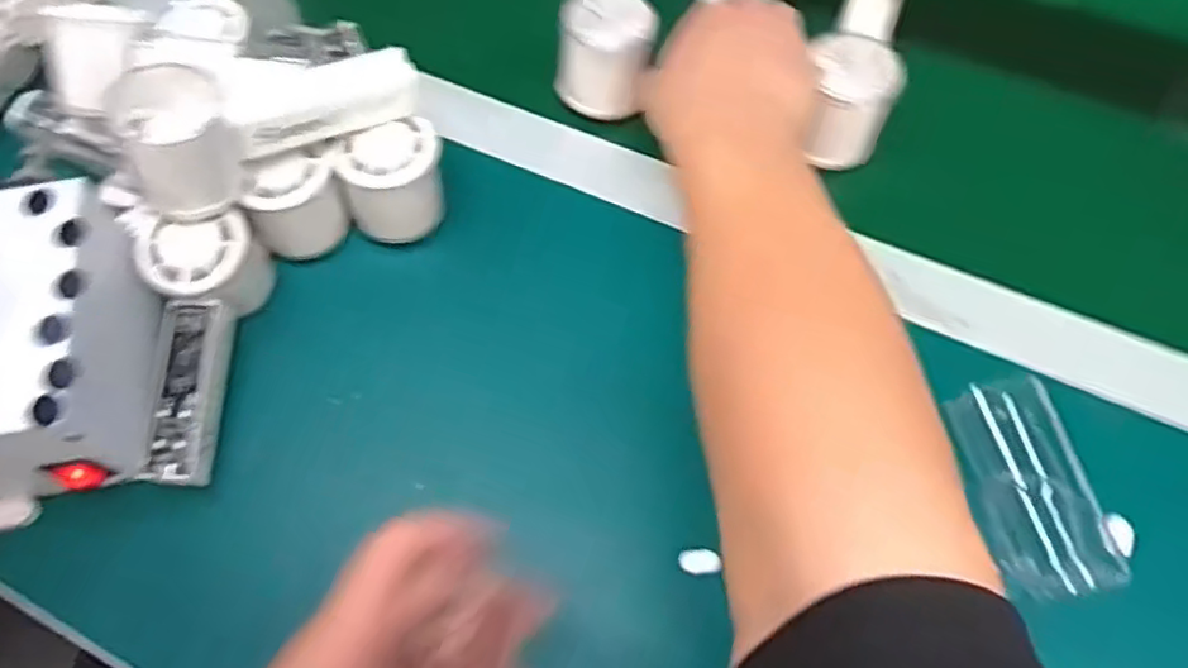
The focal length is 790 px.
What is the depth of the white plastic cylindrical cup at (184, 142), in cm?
39.9
